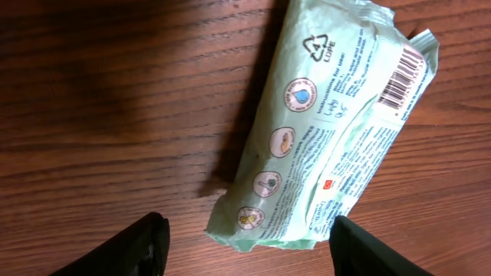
Prompt: In the camera's view, which direction should the gripper travel to reach the barcode, left or right? Answer in JSON.
Response: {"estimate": "right"}

Prompt: As a diptych made by cutting this image in two, which panel omits the barcode, left or right? Answer in JSON.
Response: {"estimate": "left"}

